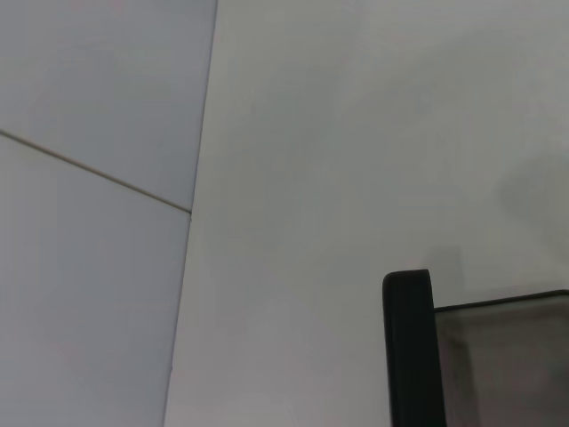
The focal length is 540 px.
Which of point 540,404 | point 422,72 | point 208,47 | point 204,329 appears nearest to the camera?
point 540,404

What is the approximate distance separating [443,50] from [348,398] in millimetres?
214

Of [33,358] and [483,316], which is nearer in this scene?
[483,316]

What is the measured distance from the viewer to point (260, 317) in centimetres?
37.2

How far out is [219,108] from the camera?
20.27 inches

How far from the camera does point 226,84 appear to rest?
0.52 metres

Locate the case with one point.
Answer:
(411, 347)

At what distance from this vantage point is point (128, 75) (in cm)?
46.8

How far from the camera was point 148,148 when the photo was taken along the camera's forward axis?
1.505ft

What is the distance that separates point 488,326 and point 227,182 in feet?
0.86

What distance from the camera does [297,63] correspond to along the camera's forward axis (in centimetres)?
44.6

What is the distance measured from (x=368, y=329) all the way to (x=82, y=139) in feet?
0.86

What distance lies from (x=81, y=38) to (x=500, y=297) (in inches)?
14.78

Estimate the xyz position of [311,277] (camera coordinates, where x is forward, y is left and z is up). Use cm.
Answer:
(34.9, -2.1, -4.0)

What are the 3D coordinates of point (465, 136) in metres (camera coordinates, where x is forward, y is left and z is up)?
(0.300, -0.103, 0.044)

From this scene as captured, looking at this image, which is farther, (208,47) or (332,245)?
(208,47)

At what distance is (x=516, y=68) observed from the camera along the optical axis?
0.29 metres

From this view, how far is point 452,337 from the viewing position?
264 mm
